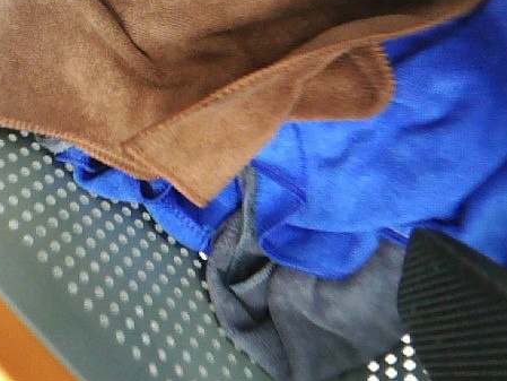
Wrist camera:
The thick folded hem at column 294, row 80 is to the right of the end effector, true? -> Yep
The gripper tips — how far from the smaller grey cloth at column 294, row 318? Measure in metres. Tell me briefly. -> The fingertips are 0.192 m from the smaller grey cloth at column 294, row 318.
Distance, please: fingertips to the towel at column 192, row 0. Measure in metres. Tell me briefly. -> My estimate: 0.151 m.
By how much, and which way, is the blue cloth at column 452, row 126 off to the side of the gripper? Measure in metres. Tell me briefly. -> About 0.121 m to the right.
If we only count the gripper's forward direction, how far is the blue cloth at column 452, row 126 from the fingertips? Measure in metres. Tell me briefly. -> The blue cloth at column 452, row 126 is 0.124 m ahead.
Robot, how far up or down in your own frame do you need to shift to line up with the thick folded hem at column 294, row 80? Measure in metres. Tell me briefly. -> A correction of 0.006 m up.
If I'm looking through this camera, how far away is the thick folded hem at column 294, row 80? Measure in metres. Tell me briefly. -> I'd estimate 0.236 m.
